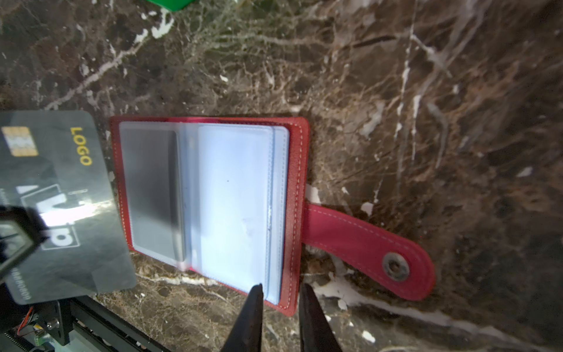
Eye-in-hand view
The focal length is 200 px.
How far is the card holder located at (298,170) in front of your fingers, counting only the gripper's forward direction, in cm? I'd say 3.0 cm.
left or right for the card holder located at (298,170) Right!
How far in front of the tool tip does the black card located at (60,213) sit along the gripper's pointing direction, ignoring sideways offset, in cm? 1.5 cm or so.
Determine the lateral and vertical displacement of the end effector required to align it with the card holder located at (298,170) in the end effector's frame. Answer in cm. You'd move 1.1 cm right and 4.8 cm up.
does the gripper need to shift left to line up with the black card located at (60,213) yes
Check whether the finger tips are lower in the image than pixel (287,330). No.
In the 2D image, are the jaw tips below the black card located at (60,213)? Yes.
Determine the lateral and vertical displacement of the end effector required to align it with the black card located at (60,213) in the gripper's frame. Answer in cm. Go 10.0 cm left and 3.5 cm up.
